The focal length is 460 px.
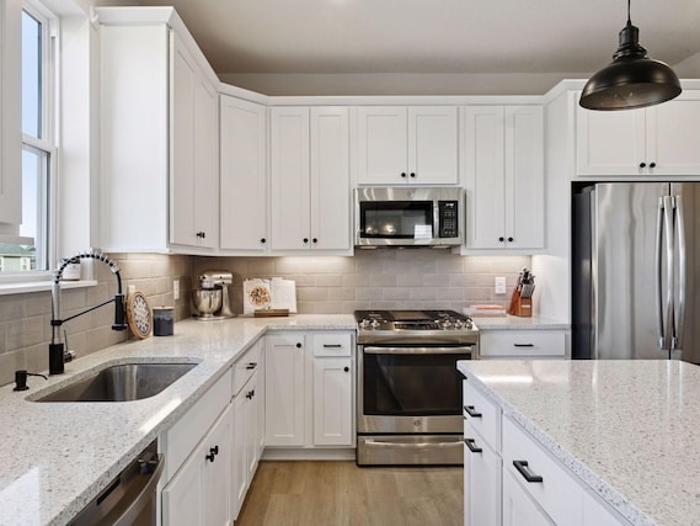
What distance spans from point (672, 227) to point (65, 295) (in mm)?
3271

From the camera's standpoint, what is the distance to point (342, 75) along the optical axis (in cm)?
364

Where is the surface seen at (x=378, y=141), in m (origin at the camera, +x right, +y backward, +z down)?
(0.20, -3.29, -0.87)

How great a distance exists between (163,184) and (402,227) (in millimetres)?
1667

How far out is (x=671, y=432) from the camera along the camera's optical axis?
108 cm

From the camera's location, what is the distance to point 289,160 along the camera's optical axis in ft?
10.7

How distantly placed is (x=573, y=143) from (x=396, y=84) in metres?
1.39

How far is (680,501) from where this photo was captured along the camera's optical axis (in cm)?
77

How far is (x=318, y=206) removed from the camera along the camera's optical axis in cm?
328

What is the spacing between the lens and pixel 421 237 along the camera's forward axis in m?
3.25

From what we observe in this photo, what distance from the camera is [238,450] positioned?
86.6 inches

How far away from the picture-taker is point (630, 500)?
78 cm

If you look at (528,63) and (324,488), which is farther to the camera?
(528,63)

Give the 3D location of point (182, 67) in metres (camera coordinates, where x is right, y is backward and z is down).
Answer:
(-0.86, -2.35, -1.01)

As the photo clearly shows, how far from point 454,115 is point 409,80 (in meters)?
0.59

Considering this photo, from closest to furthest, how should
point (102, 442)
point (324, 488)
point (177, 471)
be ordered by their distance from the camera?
point (102, 442)
point (177, 471)
point (324, 488)

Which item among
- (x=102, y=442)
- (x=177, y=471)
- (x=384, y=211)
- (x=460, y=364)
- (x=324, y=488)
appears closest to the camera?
(x=102, y=442)

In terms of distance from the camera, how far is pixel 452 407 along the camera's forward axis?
2983mm

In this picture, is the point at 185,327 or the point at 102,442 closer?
the point at 102,442

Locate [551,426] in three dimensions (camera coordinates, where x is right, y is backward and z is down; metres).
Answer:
(0.48, -1.11, 0.39)

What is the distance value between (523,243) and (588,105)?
5.39ft

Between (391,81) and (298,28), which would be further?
(391,81)

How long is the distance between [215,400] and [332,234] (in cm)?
172
